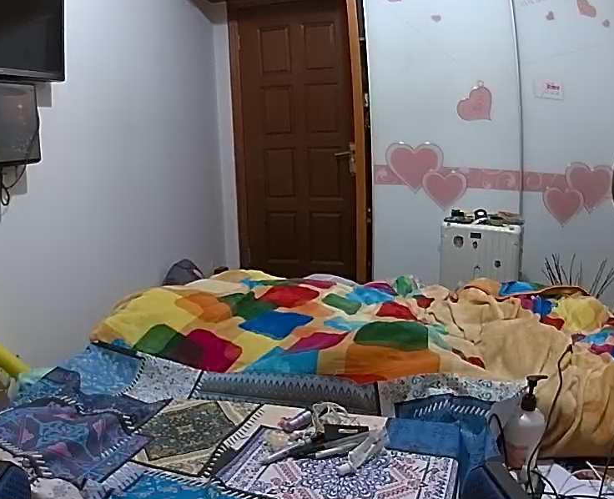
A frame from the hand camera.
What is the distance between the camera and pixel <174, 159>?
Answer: roughly 108.4 inches
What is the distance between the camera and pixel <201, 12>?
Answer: roughly 119.0 inches
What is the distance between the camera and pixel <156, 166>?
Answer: roughly 100.5 inches
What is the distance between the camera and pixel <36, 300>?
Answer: roughly 65.9 inches
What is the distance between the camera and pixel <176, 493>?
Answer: roughly 23.8 inches
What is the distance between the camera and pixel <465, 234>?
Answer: roughly 84.7 inches
